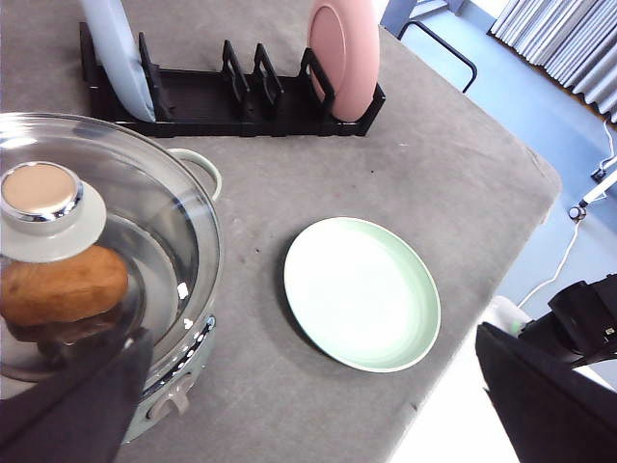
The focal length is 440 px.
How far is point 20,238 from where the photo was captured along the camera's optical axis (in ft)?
0.87

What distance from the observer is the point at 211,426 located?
402 millimetres

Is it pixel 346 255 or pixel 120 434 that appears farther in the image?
pixel 346 255

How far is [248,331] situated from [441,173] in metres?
0.45

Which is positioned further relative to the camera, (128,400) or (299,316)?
(299,316)

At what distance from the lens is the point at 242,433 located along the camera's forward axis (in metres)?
0.41

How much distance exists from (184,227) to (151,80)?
266mm

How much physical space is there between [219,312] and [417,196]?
1.228 ft

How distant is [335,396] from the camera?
1.506 ft

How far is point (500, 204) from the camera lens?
2.481ft

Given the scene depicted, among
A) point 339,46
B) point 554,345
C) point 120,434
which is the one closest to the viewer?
point 120,434

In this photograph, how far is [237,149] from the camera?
0.62 meters

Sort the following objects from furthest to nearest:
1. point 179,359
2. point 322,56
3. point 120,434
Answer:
point 322,56, point 179,359, point 120,434

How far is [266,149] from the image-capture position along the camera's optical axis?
25.05 inches

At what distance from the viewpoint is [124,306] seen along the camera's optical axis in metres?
0.40

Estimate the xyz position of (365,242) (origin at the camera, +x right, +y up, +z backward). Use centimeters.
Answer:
(6.1, -1.6, -59.2)

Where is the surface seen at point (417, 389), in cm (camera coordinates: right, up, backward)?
(11.0, -17.9, -49.7)

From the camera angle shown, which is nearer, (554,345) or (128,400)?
(128,400)

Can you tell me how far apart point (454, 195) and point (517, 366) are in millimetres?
666

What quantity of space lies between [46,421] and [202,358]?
0.29m

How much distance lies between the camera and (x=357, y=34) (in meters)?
0.56

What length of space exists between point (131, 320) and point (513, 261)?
0.55 meters

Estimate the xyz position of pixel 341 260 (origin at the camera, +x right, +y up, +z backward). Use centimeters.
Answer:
(2.7, -3.9, -56.4)
